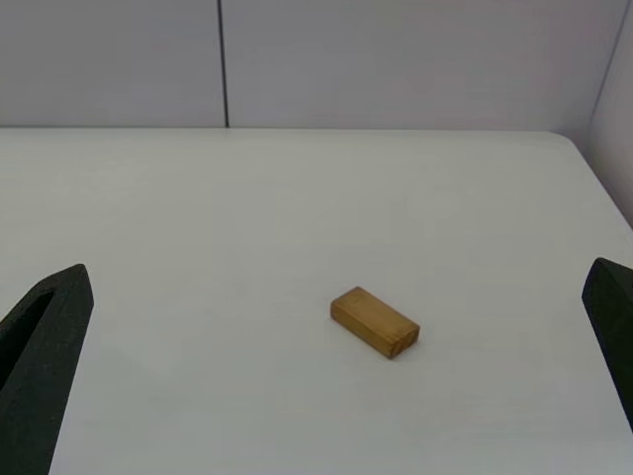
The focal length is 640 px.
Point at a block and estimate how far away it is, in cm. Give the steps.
Position in the image: (361, 311)
Edges: (338, 298), (410, 346)
Size in the image = sqrt((410 - 338)^2 + (346 - 298)^2) = 87 px
True size ≈ 6.2 cm
Distance = focal length * true size / size in the image = 640 * 6.2 / 87 = 45.6 cm
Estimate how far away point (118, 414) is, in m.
0.391
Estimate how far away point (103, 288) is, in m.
0.488
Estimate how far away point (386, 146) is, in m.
0.673
